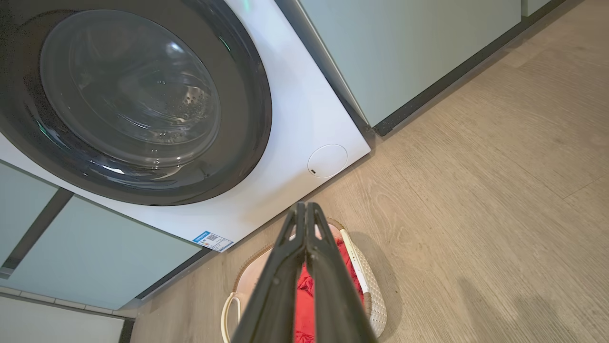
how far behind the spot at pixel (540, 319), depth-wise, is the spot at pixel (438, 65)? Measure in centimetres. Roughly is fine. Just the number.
23
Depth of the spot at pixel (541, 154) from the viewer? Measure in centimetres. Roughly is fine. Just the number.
42
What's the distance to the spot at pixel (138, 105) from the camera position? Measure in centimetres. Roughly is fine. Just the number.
45
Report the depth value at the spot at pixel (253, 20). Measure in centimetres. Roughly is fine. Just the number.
39
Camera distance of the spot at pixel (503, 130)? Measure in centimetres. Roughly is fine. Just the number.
49
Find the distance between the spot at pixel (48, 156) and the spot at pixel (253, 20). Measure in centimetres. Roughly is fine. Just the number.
46
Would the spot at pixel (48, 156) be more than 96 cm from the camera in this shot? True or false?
False.
